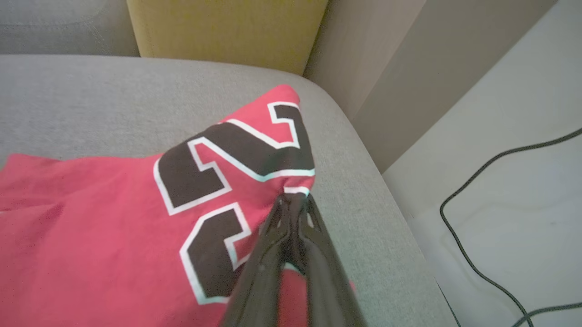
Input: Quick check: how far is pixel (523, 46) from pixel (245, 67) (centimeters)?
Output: Roughly 42.7 centimeters
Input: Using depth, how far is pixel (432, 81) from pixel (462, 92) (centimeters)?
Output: Roughly 9.7 centimeters
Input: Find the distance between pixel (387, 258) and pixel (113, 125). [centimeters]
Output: Roughly 27.0 centimeters
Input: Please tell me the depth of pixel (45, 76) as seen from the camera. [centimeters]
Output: Roughly 21.0 centimeters
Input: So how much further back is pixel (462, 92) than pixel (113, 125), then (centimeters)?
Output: Roughly 20.8 centimeters
